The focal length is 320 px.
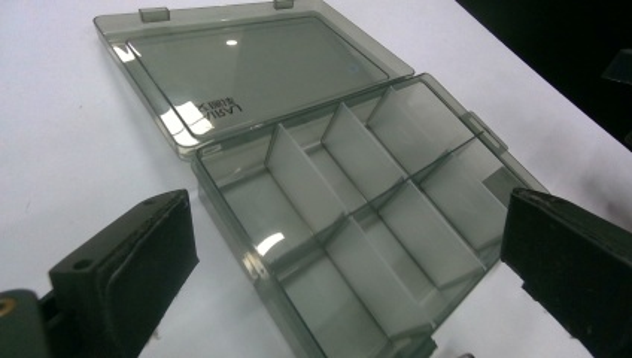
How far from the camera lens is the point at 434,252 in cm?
19.2

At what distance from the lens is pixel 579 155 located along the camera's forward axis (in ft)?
1.134

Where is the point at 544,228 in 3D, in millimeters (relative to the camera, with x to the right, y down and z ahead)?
(52, 11, 73)

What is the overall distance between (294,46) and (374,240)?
0.603 feet

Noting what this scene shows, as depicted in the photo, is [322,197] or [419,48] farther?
[419,48]

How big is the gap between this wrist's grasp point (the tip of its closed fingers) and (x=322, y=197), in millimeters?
59

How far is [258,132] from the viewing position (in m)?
0.173

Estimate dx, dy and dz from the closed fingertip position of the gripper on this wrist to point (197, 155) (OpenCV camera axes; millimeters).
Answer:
(-65, -18, 38)

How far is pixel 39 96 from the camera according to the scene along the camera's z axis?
0.186 m

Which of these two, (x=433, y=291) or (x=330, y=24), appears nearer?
(x=433, y=291)

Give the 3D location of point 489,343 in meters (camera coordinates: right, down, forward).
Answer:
(0.105, 0.100, 0.195)

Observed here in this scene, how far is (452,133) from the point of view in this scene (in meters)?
0.254

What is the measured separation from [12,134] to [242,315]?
15.4 cm

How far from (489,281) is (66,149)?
27.3cm

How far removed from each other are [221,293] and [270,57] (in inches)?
7.50

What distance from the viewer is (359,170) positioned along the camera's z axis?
21.4 centimetres

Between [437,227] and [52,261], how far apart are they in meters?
0.192

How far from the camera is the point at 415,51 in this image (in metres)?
0.352

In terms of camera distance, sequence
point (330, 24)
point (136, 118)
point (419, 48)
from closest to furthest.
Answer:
point (136, 118), point (330, 24), point (419, 48)

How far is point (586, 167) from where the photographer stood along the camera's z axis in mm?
339

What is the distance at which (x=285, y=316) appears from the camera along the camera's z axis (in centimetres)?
13.3

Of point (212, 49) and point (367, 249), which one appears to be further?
point (212, 49)

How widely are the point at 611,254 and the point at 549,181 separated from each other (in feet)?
0.975

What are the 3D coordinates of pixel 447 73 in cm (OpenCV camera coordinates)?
(14.2, -11.4, 34.9)

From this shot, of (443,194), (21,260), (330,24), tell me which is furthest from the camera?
(330,24)

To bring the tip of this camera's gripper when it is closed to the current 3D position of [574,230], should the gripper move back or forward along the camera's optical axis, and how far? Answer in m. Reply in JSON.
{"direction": "back", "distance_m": 0.047}

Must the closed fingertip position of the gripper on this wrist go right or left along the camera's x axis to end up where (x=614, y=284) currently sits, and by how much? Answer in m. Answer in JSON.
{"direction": "right", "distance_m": 0.045}
